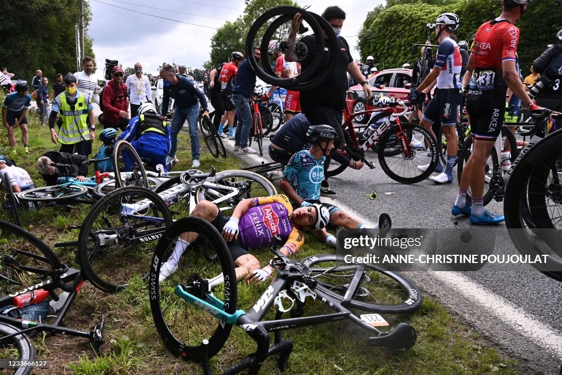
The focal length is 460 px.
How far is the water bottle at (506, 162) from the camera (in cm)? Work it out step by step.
Edge pixels: (506, 150), (505, 171)
True size ≈ 23.9 cm
Size in the image = √((506 - 505)² + (171 - 150)²) = 21 px
Distance = focal length · true size / size in the image = 460 · 23.9 / 21 = 523.5 cm
